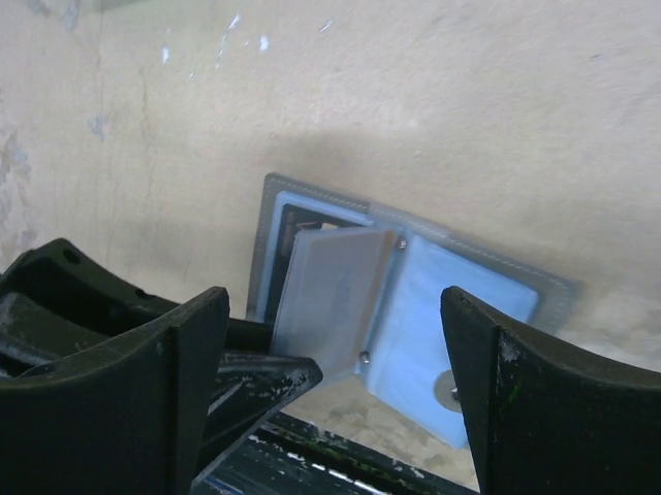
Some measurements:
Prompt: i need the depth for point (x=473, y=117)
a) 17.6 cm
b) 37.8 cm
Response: a) 17.6 cm

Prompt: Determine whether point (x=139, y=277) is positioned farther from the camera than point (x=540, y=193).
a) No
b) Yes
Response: b) Yes

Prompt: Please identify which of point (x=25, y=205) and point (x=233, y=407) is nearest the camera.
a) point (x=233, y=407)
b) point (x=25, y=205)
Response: a) point (x=233, y=407)

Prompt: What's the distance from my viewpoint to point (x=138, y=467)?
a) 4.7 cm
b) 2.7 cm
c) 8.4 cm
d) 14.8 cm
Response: c) 8.4 cm

